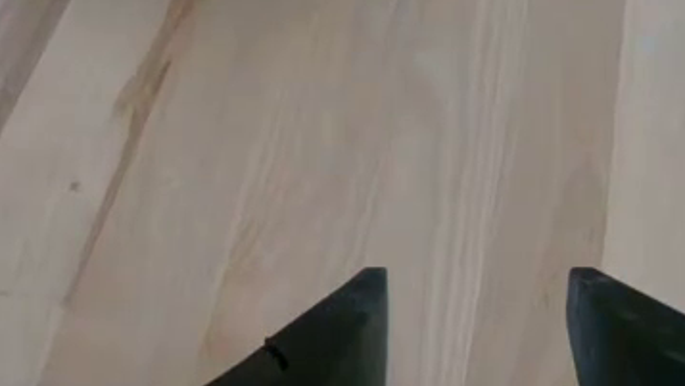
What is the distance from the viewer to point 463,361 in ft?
0.726

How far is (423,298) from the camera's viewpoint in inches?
9.00

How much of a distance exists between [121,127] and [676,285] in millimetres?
225

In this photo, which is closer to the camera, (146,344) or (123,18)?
(146,344)

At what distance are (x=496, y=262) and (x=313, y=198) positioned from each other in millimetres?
74

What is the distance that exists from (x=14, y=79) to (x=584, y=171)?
227mm

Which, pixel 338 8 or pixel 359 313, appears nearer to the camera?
pixel 359 313

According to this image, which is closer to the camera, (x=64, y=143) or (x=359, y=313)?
(x=359, y=313)

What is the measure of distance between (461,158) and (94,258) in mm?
141

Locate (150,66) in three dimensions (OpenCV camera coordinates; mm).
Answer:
(-75, -50, 255)

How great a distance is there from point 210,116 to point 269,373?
0.192 meters

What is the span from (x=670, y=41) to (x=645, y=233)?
3.90 inches

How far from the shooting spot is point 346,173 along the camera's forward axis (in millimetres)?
244

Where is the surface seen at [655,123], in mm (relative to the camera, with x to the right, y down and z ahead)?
(139, -31, 260)

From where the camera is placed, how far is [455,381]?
219 millimetres

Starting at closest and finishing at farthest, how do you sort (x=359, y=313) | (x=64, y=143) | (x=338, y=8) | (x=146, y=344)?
(x=359, y=313), (x=146, y=344), (x=64, y=143), (x=338, y=8)

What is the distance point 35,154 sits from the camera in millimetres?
240

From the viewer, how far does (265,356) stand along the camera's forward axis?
0.073 m

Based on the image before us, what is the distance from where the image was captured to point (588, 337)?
91mm

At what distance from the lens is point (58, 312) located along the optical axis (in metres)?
0.221

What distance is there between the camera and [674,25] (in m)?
0.279

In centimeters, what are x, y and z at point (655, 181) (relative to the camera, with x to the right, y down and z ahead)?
(13.3, -0.5, 25.1)

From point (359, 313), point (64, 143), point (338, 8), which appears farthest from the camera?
point (338, 8)
